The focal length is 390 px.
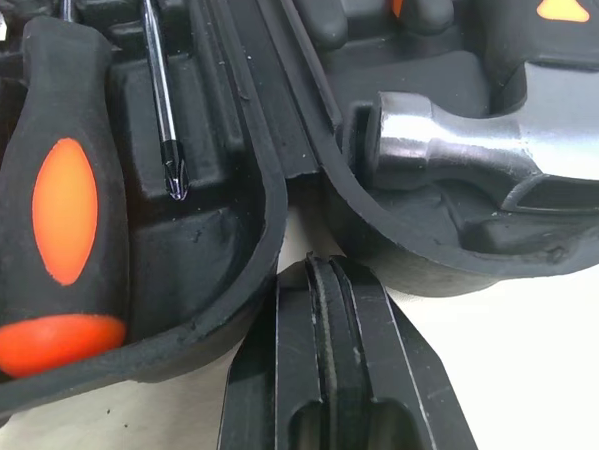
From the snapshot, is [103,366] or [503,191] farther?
[503,191]

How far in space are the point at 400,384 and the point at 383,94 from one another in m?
0.07

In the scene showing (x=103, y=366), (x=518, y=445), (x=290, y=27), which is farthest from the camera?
(x=290, y=27)

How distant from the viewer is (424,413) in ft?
0.18

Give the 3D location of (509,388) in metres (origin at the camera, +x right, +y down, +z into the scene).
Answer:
(0.050, 0.039, 0.093)

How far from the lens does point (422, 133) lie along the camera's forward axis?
0.09 meters

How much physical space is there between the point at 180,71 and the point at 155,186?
0.04 m

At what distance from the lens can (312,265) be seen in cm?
8.3

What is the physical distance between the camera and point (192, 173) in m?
0.10

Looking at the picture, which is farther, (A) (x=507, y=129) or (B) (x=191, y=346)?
(A) (x=507, y=129)

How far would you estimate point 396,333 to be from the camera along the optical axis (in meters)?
0.06

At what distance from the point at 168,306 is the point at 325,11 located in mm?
101

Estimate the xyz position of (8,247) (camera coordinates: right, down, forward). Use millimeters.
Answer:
(-57, 4, 76)

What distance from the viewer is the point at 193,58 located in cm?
11.9

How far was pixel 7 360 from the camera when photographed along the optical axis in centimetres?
6.9

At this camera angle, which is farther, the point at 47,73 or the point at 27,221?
the point at 47,73

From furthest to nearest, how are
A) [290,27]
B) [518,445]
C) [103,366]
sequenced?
1. [290,27]
2. [518,445]
3. [103,366]

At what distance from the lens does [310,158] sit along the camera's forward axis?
0.09 meters

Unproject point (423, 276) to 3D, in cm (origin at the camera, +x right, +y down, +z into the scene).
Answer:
(2.8, 1.2, 8.9)

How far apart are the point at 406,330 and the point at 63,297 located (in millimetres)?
64

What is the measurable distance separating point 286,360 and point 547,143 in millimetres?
82

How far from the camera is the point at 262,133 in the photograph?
9.0 cm

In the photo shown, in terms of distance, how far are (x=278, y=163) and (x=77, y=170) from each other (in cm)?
4.4
